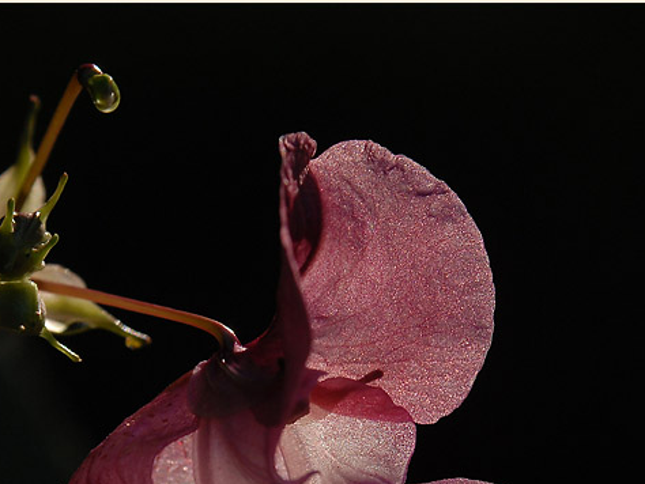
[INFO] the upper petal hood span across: 1.1 cm
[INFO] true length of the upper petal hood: 1.6 cm
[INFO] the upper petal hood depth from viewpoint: 10.1 cm
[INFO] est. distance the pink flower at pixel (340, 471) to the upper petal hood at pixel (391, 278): 1.1 cm
